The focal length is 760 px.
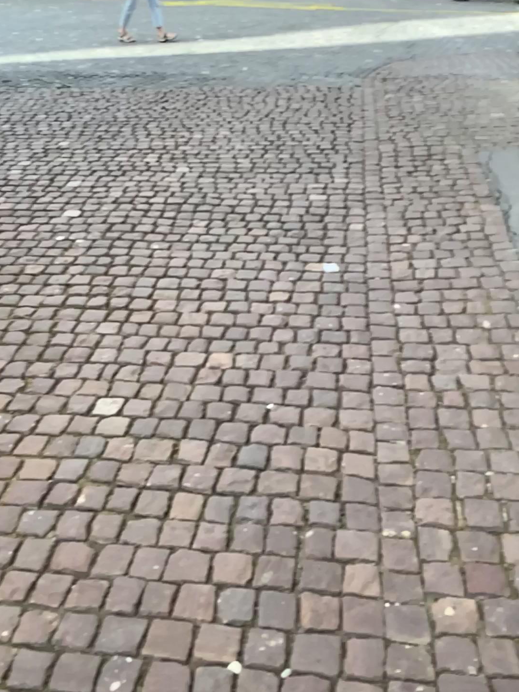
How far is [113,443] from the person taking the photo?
7.97 ft

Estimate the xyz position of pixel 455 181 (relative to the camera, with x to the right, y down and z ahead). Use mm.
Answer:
(1167, -982, 4537)

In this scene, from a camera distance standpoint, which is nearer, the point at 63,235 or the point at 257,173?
the point at 63,235

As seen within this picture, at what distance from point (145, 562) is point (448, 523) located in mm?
816

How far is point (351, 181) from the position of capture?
182 inches

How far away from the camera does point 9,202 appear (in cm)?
455

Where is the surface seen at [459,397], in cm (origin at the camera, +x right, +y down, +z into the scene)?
(67, 17, 258)

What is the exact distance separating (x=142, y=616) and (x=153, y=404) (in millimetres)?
919

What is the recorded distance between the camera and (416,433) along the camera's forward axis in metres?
2.43

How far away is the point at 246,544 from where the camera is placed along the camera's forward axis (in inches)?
79.3

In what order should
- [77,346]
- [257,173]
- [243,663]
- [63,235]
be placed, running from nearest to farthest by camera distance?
[243,663], [77,346], [63,235], [257,173]

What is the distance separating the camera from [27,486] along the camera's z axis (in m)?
2.26

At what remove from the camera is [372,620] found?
1789mm

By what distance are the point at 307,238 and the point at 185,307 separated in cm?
93

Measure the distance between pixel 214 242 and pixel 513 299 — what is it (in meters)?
1.51

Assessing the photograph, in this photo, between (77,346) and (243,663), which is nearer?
(243,663)

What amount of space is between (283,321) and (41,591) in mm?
1555

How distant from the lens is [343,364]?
280 centimetres

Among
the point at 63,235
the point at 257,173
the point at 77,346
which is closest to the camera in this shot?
the point at 77,346

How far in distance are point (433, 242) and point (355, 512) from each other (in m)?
2.02

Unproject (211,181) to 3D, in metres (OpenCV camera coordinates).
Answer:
(-0.30, -1.03, 4.71)

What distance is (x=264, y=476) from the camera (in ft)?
7.42
